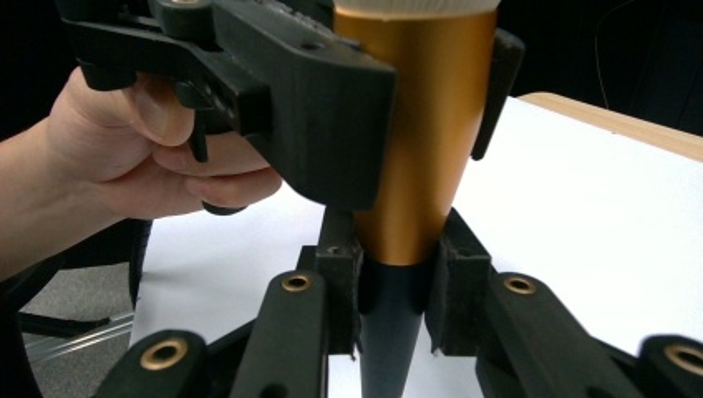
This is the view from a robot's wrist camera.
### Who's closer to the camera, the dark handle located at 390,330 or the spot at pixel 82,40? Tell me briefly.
The spot at pixel 82,40, by the look of it.

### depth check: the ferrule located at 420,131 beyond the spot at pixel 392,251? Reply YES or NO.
NO

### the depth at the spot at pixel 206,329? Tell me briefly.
Somewhere near 25.1cm.

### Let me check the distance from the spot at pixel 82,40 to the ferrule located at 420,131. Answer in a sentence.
That's roughly 6.4cm.

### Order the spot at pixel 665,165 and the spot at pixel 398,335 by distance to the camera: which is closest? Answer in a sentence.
I'd say the spot at pixel 398,335.

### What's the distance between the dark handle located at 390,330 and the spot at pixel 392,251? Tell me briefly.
Best guess: 2.6cm.

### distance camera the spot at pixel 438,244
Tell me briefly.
Maybe 7.9cm.

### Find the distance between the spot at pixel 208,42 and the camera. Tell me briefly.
6.1cm or so.

